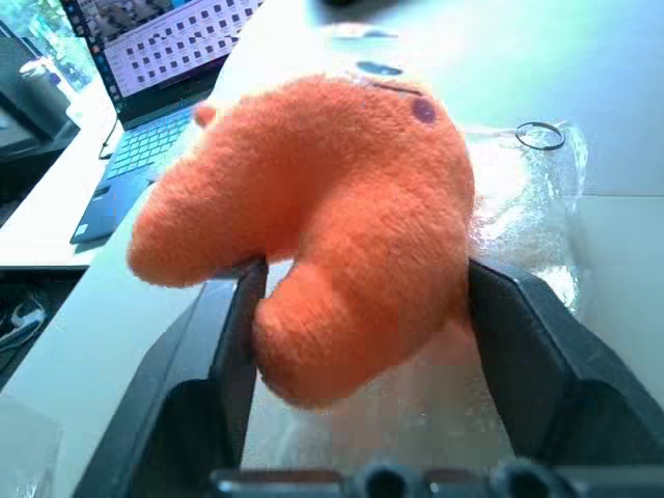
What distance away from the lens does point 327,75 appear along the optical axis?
0.289 feet

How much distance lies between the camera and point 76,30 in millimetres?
507

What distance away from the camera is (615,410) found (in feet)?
0.197

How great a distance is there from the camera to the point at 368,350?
0.080m

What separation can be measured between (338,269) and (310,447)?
58 millimetres

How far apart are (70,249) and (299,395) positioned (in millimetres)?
489

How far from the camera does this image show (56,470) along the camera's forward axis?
151mm

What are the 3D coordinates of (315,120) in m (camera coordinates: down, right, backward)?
(-0.029, -0.004, -0.091)

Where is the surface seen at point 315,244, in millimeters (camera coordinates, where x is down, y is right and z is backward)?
(-1, -4, -86)

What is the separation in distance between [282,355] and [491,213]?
3.02 inches

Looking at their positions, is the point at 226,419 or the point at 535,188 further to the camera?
the point at 535,188

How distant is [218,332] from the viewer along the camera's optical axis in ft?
0.233

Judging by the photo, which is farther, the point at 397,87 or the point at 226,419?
the point at 397,87

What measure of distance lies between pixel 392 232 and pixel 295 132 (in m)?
0.032

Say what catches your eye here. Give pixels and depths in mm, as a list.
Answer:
- fuzzy orange plush toy (312, 222): 91 mm

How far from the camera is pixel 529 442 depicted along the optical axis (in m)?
0.071

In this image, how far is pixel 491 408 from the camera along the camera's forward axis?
0.093m
